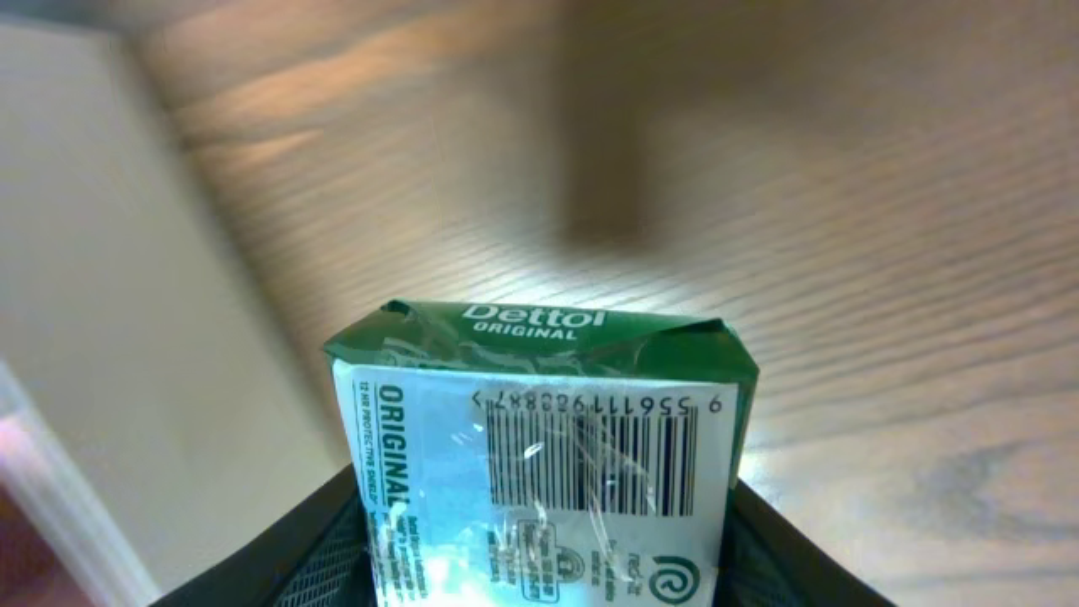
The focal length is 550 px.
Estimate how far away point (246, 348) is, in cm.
20.0
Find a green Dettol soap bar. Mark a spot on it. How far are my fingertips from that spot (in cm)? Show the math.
Where the fingertips would meet: pixel (533, 502), depth ≈ 9.5 cm
Green Dettol soap bar: pixel (545, 420), depth ≈ 6.7 cm
Ahead = object depth - fingertip depth = 6.7 - 9.5 = -2.8 cm
Right of the fingertips ≈ 0.2 cm
Down from the fingertips ≈ -2.0 cm
Distance = √(ahead² + right² + down²) = √((-2.8)² + 0.2² + (-2.0)²) = 3.4 cm
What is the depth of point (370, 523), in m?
0.076
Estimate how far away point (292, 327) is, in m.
0.215
